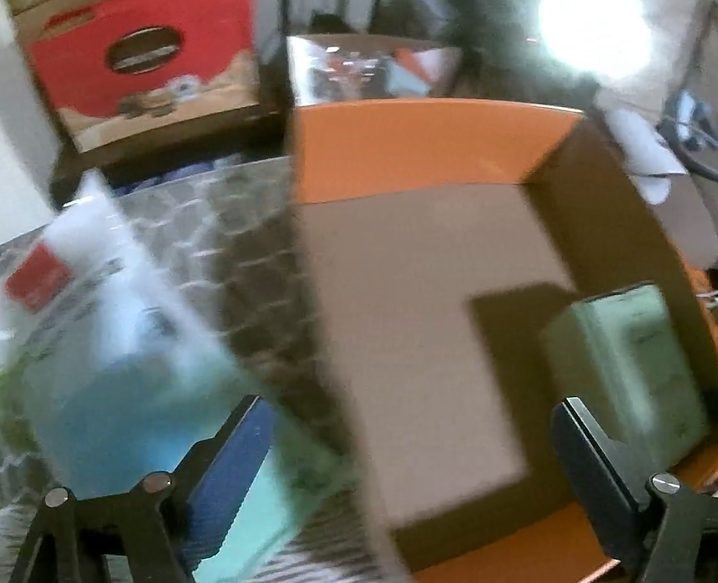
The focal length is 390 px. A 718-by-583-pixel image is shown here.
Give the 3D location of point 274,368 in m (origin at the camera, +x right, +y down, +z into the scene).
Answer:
(-0.056, 0.050, 0.253)

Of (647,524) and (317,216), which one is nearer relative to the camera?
(647,524)

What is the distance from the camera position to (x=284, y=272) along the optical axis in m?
0.281

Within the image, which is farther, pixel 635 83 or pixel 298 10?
pixel 298 10

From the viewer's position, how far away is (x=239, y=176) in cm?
31.0

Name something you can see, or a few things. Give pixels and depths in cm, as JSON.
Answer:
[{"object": "blurred blue-and-white packet", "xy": [114, 331], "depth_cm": 20.1}]

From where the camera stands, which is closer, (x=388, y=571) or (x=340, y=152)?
(x=388, y=571)

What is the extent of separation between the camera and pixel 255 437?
4.06 inches

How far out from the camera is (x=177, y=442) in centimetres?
18.6

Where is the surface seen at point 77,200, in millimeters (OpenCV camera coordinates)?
(-181, -57, 200)

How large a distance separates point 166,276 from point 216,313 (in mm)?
52

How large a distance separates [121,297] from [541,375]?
292 millimetres

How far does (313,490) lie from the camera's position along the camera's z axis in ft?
0.636

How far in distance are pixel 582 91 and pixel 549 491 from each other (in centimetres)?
52.1

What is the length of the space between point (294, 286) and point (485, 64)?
2.072 ft

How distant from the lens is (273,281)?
0.277m

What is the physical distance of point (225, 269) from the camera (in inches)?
10.90

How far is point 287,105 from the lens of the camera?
0.592 meters
